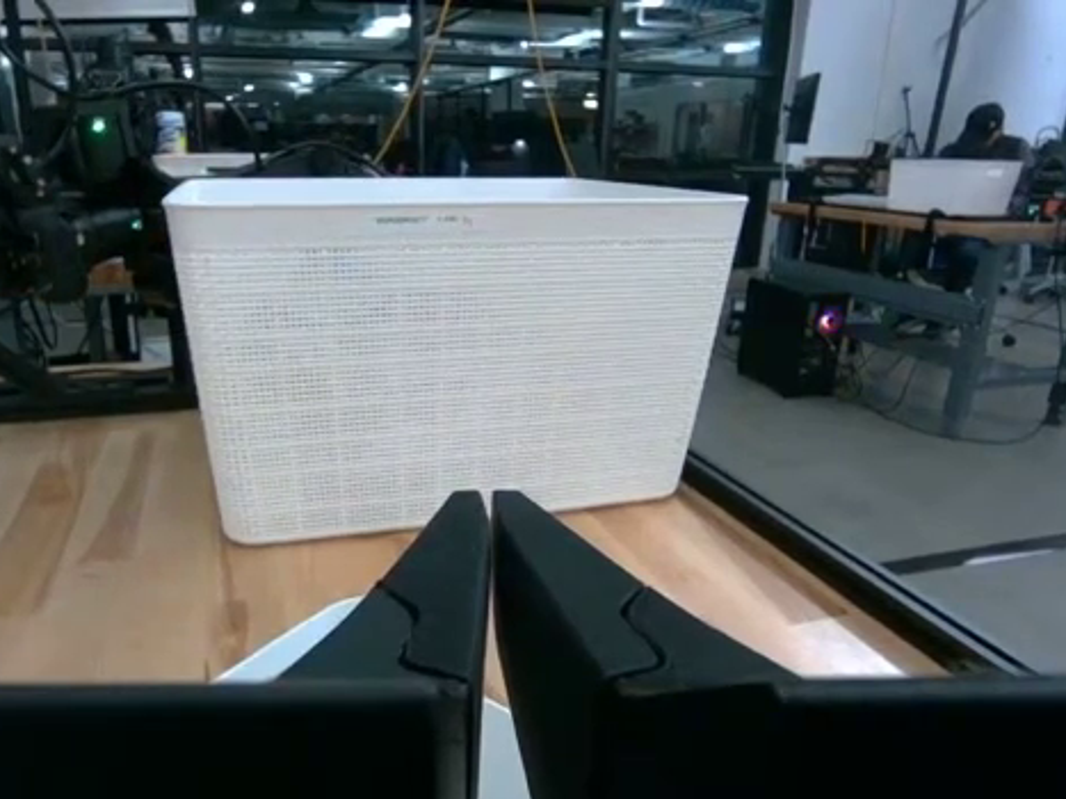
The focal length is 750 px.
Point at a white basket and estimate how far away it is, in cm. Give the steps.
Location: (453, 327)
Edges: (195, 360), (706, 360)
Size in the image = 706 - 195 = 511 px
Physical size ≈ 33.4 cm
Depth = focal length · physical size / size in the image = 750 · 33.4 / 511 = 49.0 cm
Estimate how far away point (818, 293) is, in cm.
330.5
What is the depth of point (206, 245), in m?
0.398
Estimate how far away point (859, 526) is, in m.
2.390
